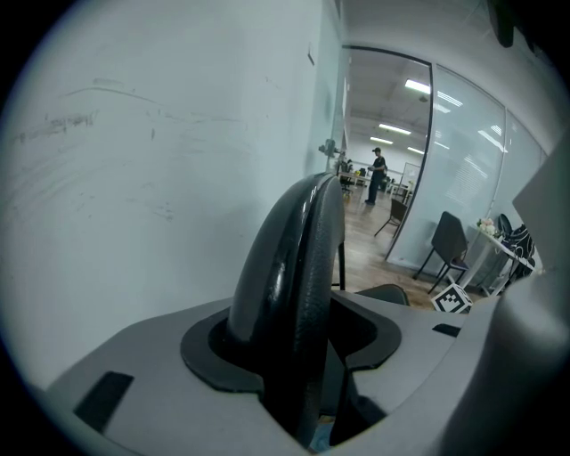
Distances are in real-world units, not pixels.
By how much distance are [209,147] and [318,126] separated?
72.2 cm

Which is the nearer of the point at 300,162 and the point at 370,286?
the point at 300,162

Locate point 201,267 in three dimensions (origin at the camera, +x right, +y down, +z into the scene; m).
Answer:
(-0.182, 0.084, 0.249)

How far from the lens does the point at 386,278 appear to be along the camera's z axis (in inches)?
47.88

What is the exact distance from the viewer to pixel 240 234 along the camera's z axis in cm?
34.9

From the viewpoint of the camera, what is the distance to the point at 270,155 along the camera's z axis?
1.198 feet

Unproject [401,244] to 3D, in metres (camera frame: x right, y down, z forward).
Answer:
(1.344, 0.196, 1.325)

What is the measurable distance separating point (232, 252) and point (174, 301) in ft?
0.574

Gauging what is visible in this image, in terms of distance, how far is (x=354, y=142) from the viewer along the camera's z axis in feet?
15.140

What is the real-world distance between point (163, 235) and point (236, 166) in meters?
0.194

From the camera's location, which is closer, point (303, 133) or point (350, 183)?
point (303, 133)

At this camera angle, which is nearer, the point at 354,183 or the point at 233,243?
the point at 233,243

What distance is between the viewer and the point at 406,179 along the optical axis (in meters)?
3.923

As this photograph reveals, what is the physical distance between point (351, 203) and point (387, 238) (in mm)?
1888

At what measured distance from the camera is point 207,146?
18.9 centimetres

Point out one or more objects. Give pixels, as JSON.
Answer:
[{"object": "distant person", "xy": [378, 174]}, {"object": "backrest", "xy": [290, 258]}]

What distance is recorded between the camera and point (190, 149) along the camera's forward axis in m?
0.163

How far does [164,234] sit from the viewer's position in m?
0.164
